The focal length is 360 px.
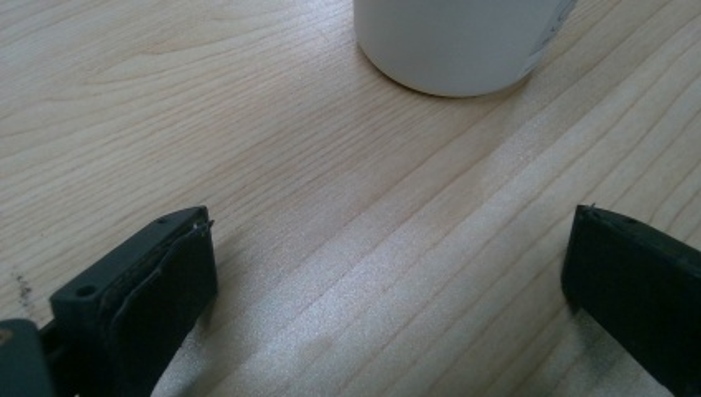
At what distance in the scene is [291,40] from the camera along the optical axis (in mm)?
142

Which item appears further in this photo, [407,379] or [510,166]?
[510,166]

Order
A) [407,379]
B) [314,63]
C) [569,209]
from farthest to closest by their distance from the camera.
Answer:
1. [314,63]
2. [569,209]
3. [407,379]

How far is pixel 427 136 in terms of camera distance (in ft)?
0.410

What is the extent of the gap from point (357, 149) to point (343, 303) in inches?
2.00

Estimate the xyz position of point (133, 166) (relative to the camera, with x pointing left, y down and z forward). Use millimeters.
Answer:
(71, -11, 117)

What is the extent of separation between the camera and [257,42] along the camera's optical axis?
0.141 meters

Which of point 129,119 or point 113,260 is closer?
point 113,260

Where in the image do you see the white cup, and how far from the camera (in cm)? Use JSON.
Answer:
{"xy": [458, 40], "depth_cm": 10.6}

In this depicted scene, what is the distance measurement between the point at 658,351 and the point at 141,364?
9.4 cm

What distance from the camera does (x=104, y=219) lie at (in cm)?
10.9

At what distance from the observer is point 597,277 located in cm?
8.0

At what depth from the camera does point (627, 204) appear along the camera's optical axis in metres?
0.116

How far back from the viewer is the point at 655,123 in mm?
129

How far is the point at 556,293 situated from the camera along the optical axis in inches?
4.08

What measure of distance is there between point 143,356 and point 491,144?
0.115 meters

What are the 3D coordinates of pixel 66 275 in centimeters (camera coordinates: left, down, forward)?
(8.1, 2.2, 10.2)

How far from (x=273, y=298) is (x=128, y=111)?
0.280 feet
